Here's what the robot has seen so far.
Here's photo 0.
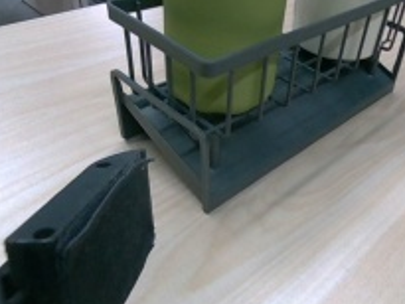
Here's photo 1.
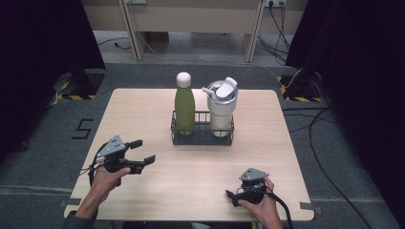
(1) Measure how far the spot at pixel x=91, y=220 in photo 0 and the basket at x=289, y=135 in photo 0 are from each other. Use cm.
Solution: Roughly 24.2 cm.
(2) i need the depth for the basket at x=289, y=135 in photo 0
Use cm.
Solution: Depth: 30.3 cm.
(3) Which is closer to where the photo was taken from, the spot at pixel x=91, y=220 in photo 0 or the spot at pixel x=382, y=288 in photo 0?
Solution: Should be the spot at pixel x=91, y=220 in photo 0.
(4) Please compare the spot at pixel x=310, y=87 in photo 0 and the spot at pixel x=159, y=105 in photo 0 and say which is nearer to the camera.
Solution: The spot at pixel x=159, y=105 in photo 0 is nearer.
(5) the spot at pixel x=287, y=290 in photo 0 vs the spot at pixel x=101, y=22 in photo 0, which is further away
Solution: The spot at pixel x=101, y=22 in photo 0 is deeper.
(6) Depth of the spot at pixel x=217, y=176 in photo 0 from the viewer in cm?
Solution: Estimated at 27.2 cm.
